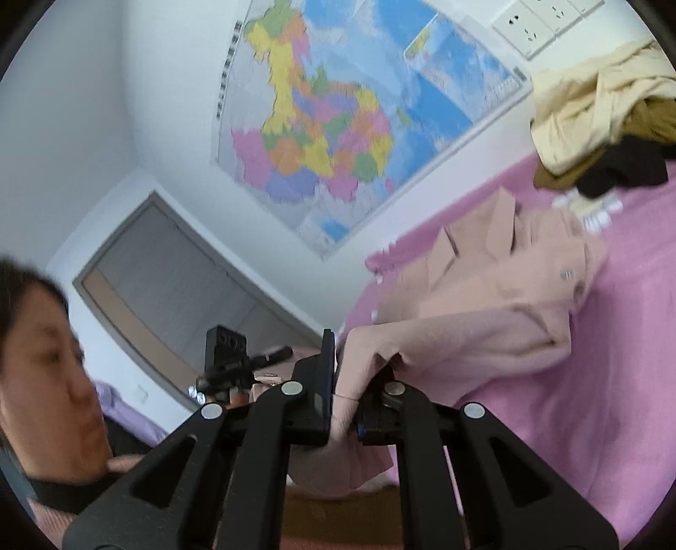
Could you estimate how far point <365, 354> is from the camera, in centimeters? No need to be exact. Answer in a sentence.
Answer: Relative to the camera, point <365, 354> sits at a depth of 9 cm.
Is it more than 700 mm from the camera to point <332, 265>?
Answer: Yes.
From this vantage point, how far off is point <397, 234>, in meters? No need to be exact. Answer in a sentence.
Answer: Point <397, 234> has a depth from the camera of 0.74 m.
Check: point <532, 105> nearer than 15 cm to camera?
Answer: No.
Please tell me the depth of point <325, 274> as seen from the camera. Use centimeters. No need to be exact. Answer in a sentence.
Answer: In this image, the depth of point <325, 274> is roughly 116 cm.
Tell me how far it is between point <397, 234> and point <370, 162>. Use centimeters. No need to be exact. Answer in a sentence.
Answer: The actual distance between point <397, 234> and point <370, 162> is close to 23 cm.
